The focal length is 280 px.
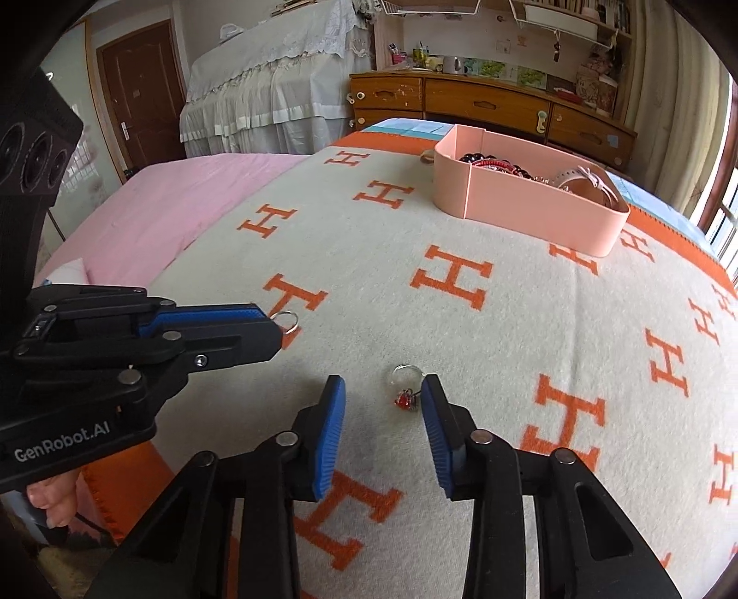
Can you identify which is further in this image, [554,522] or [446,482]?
[446,482]

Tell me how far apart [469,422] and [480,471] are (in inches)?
0.80

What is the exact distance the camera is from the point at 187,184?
67.8cm

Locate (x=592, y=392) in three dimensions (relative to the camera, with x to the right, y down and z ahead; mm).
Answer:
(114, 41, 118)

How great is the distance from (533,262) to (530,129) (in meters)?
0.99

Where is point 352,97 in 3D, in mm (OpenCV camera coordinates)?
(-134, -988, 980)

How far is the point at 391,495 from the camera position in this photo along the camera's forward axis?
10.1 centimetres

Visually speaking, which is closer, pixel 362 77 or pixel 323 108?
pixel 362 77

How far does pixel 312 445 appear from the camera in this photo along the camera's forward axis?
0.07 m

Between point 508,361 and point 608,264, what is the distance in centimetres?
14.8

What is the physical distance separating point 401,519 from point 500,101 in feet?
3.84

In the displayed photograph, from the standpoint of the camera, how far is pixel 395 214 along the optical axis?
22.2cm

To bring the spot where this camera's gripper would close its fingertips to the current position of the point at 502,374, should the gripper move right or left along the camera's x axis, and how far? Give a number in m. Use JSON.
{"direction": "right", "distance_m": 0.059}

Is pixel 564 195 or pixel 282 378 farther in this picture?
pixel 564 195

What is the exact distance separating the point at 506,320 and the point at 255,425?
14.5 cm

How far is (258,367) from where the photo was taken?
0.14 metres

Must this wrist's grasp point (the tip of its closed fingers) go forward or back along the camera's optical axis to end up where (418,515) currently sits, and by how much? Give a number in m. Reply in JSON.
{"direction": "back", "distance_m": 0.035}

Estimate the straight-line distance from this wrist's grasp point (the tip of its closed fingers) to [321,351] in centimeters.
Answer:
4.1

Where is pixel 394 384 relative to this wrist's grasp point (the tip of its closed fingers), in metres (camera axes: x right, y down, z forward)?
(0.005, -0.004, 0.003)

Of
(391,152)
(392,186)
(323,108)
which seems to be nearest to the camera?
(392,186)

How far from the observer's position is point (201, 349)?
8.5cm

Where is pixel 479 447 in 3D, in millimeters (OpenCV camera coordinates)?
(28, 37, 71)

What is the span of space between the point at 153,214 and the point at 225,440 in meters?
0.84

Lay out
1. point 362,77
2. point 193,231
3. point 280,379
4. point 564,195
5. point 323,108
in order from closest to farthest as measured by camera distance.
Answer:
1. point 280,379
2. point 564,195
3. point 193,231
4. point 362,77
5. point 323,108

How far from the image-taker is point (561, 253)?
183mm

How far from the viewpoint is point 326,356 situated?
0.14 metres

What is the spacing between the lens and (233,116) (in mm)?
1157
